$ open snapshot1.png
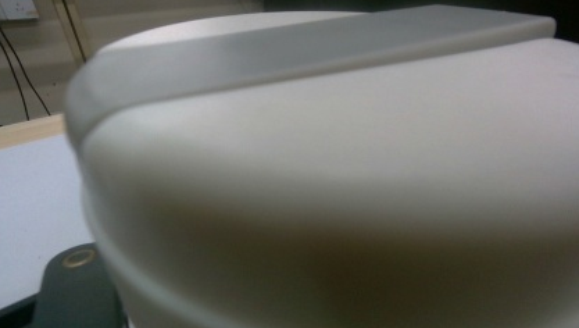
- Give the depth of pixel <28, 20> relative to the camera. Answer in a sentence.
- The camera is 102.9 cm from pixel <28, 20>.
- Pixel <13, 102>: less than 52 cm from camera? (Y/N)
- N
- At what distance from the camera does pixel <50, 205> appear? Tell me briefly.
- About 22.4 cm from the camera.
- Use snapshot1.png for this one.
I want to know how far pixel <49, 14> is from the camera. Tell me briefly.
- Close to 106.4 cm.
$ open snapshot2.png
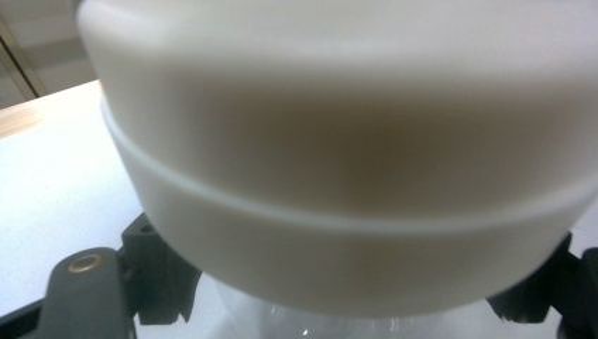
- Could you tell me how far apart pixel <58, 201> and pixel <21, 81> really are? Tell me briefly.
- Around 124.5 cm, point to point.
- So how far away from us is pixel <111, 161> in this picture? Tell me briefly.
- Maybe 19.0 cm.
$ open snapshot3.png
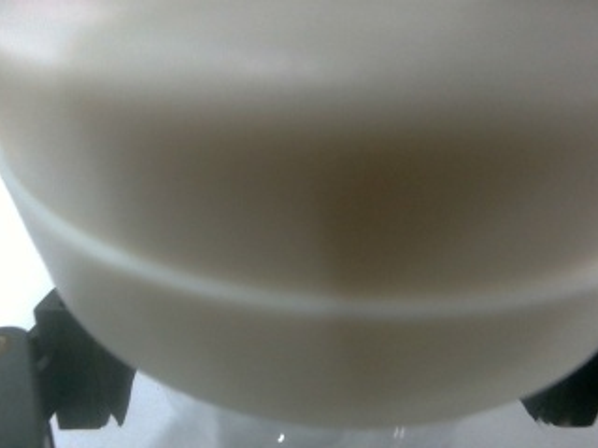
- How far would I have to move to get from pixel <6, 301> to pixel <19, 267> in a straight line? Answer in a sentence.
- It comes to 1.7 cm.
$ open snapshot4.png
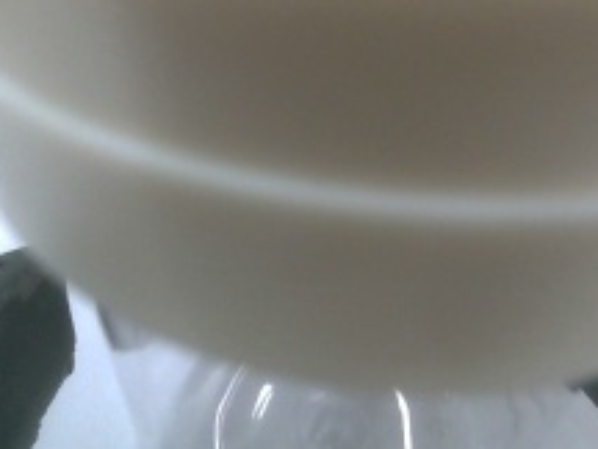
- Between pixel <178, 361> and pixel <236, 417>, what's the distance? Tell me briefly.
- About 2.0 cm.
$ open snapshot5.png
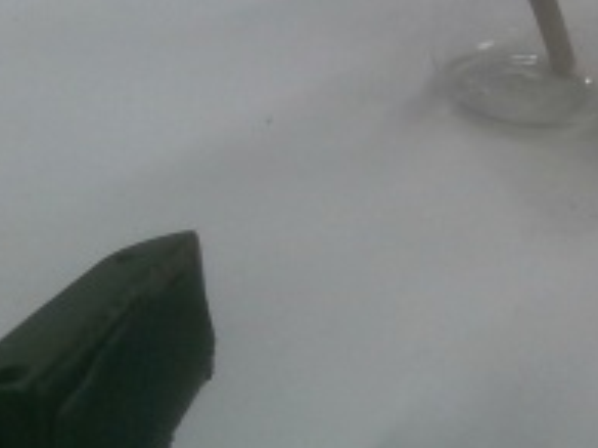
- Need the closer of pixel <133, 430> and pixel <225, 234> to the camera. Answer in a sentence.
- Pixel <133, 430> is in front.
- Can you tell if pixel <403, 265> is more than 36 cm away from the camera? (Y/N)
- N
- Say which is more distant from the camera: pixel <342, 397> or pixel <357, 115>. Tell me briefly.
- pixel <357, 115>
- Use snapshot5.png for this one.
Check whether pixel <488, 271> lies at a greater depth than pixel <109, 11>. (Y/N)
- N
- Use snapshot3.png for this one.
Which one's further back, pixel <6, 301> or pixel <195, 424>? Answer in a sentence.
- Pixel <6, 301> is further away.
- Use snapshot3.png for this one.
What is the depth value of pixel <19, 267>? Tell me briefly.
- Depth: 15.8 cm.
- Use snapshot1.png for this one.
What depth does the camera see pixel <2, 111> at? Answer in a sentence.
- It's 107.7 cm away.
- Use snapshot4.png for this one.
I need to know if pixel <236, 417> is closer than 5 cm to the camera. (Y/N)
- N
